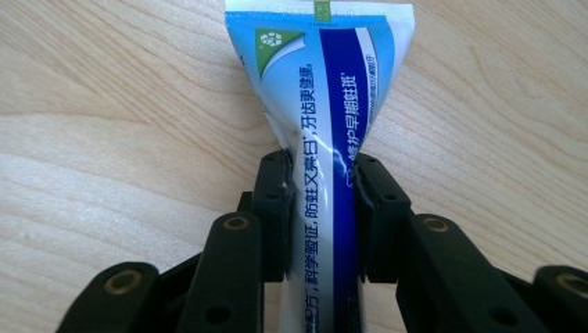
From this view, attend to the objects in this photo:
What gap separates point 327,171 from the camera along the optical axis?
0.073 metres

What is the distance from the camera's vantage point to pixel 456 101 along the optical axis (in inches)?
5.02

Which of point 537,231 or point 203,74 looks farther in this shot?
point 537,231

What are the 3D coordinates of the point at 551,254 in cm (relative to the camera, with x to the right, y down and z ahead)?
(11.6, 4.0, 13.5)

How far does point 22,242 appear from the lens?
10.4 centimetres

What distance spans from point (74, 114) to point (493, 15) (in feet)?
0.568

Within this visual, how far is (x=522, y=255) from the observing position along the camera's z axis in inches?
5.22

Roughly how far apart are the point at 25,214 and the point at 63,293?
0.100 ft

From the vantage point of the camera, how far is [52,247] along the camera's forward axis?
0.105 metres

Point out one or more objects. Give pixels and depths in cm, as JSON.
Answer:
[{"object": "tube", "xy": [326, 104], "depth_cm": 7.2}]

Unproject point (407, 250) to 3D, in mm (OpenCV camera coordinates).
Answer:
(25, 19, 67)

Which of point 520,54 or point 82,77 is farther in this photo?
point 520,54

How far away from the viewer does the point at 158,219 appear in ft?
0.362

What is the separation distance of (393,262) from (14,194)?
0.410ft

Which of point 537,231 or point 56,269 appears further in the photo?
point 537,231

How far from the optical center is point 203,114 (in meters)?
0.112

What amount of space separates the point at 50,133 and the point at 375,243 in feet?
0.373

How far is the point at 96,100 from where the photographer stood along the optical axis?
10.7 centimetres
